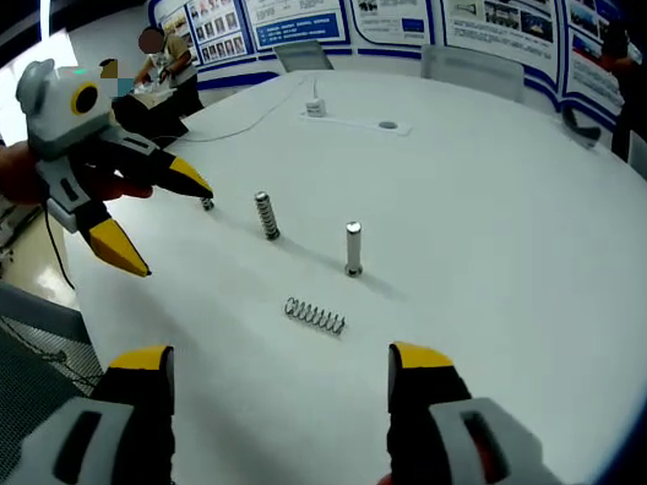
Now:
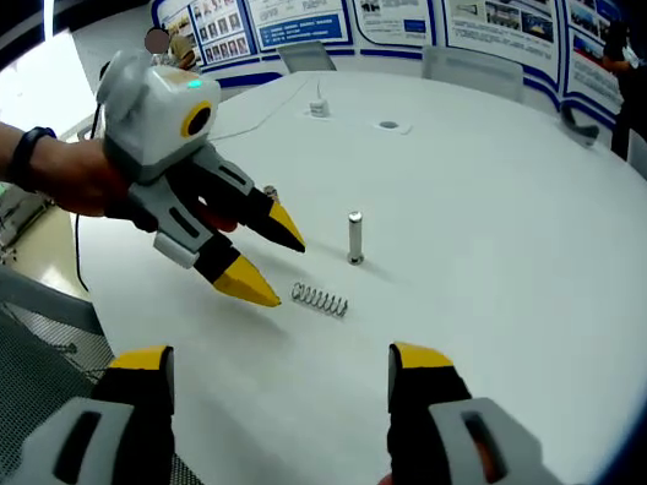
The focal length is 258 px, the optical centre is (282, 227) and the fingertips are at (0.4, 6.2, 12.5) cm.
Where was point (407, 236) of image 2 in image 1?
[408, 246]
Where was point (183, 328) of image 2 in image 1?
[175, 339]
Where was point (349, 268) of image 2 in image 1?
[347, 281]
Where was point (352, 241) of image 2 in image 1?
[350, 253]
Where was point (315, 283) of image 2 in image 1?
[310, 298]
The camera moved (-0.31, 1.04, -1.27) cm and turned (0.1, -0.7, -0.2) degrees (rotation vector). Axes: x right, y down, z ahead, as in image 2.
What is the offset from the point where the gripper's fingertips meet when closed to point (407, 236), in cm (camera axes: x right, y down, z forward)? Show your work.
Match in image 1: (408, 246)
Lens distortion: small
With the camera's turn undone = (408, 246) rotated by (-0.1, 0.7, 0.2) degrees = (412, 247)
Shift in y = 247 - 236 = 11 px
Pixels from centre = 247 - 227 = 20 px
Depth = (focal length * move down - pixels from centre * move ahead) / shift = (258 * 1.04 - 20 * (-1.27)) / 11 = (268.32 - (-25.4)) / 11 = 293.72 / 11 = 26.7 cm
Right of the camera: about 14.2 cm
Down from the camera: about 1.0 cm
Offset = (right, down, depth) - fingertips = (14.2, 1.0, 26.7) - (0.4, 6.2, 12.5) = (13.8, -5.2, 14.2) cm
Would the fingertips close on that exact spot? no
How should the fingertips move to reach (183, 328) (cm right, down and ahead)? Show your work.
Match in image 1: (175, 339)
Lens distortion: too large to triangulate
Estimated depth: about 22.8 cm
Right of the camera: about -9.8 cm
Down from the camera: about 10.0 cm
Offset = (right, down, depth) - fingertips = (-9.8, 10.0, 22.8) - (0.4, 6.2, 12.5) = (-10.2, 3.8, 10.3) cm
Would the fingertips close on that exact spot? no
